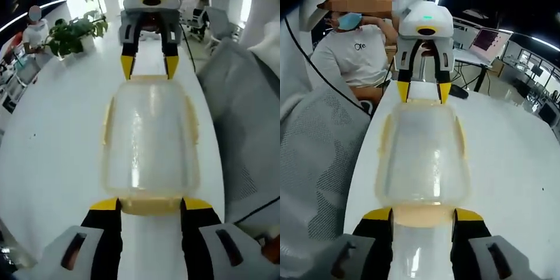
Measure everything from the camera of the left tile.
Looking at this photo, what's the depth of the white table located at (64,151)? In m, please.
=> 0.292 meters.
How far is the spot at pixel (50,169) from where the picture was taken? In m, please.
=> 0.278 meters.
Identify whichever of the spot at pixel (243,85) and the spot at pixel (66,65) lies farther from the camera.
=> The spot at pixel (66,65).
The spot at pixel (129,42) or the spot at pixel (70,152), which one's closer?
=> The spot at pixel (129,42).
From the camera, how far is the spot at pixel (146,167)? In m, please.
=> 0.171 meters.
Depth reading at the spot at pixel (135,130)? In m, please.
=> 0.195 meters.
